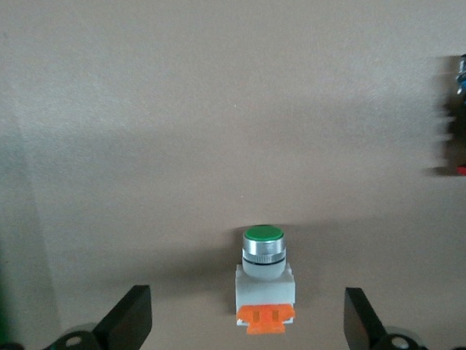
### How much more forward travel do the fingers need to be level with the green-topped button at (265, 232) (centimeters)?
Approximately 4.6cm

